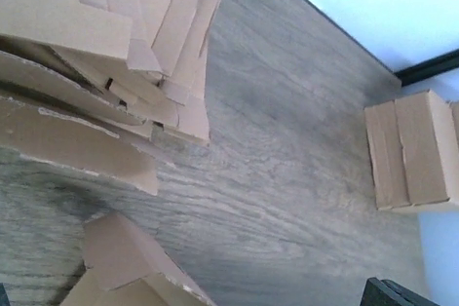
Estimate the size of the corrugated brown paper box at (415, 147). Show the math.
Real size ≈ 18.5 cm
Edge pixels: (408, 96), (424, 209)
Apparent size = sqrt((424 - 408)^2 + (209 - 96)^2) = 114 px
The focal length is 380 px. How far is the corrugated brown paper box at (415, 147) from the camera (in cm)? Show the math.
Distance from the camera = focal length * real size / apparent size = 380 * 18.5 / 114 = 61.7 cm
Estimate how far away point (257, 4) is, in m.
0.54
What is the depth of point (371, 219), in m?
0.61
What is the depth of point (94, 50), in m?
0.25
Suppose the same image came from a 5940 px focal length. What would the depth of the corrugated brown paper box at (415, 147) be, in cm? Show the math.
Distance from the camera = focal length * real size / apparent size = 5940 * 18.5 / 114 = 963.9 cm
